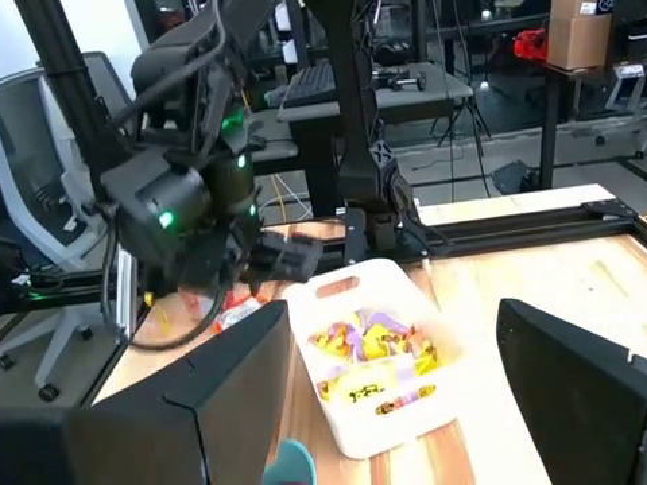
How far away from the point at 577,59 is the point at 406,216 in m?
1.932

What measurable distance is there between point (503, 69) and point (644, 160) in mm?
1261

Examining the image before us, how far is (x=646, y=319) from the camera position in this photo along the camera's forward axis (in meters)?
0.464

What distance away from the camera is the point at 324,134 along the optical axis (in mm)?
1020

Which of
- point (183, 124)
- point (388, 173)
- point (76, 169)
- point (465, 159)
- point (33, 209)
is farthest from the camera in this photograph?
point (465, 159)

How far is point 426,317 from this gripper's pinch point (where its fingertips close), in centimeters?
37.9

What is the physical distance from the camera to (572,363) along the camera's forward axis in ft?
0.235

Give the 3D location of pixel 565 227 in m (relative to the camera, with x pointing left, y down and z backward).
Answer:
(-0.375, -0.024, -0.645)

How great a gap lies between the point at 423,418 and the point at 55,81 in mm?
562

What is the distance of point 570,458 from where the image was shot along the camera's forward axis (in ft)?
0.240

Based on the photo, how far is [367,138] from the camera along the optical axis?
56.0cm

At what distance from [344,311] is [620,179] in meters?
2.796

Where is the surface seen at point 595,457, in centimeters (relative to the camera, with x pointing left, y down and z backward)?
(-4.4, 3.5, -6.6)

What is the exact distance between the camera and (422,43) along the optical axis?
1.380 m

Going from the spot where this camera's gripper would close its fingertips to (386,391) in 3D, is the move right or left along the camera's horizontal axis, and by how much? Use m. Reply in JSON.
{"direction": "right", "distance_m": 0.034}

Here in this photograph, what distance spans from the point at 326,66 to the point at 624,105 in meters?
2.645

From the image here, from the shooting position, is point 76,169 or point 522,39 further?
point 522,39

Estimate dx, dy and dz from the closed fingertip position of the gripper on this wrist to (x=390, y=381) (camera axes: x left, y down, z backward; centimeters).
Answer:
(-3.9, 10.2, -26.6)

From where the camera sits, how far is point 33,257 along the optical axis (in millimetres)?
1585

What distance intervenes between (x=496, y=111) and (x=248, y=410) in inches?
151.46

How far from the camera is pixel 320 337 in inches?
19.68

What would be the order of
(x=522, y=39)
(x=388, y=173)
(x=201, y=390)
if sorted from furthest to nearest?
(x=522, y=39), (x=388, y=173), (x=201, y=390)

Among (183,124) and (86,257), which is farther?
(86,257)

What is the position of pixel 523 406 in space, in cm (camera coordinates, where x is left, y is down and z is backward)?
(-4.3, 3.5, -8.9)

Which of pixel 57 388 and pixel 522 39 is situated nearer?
pixel 57 388

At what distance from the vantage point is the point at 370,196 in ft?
1.967

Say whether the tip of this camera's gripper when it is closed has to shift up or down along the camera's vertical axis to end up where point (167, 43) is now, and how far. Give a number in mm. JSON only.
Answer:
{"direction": "up", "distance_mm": 176}
